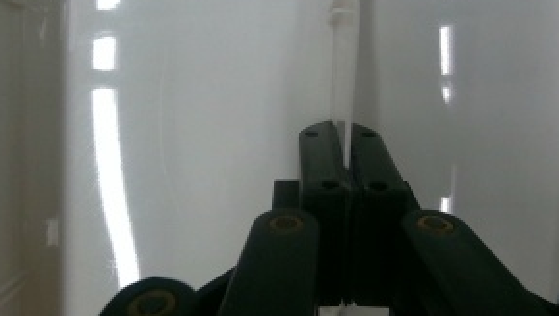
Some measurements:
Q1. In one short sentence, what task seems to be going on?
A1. A robot seems to be handling a thin, see-through piece over a shiny pale surface.

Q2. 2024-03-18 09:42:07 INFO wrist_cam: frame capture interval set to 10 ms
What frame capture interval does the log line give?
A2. 10 ms

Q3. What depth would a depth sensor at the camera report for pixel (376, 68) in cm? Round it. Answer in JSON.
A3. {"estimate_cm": 17}

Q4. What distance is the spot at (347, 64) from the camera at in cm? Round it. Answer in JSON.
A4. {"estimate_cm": 16}

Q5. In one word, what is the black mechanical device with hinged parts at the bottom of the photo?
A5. Gripper

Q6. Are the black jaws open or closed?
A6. Closed on something thin

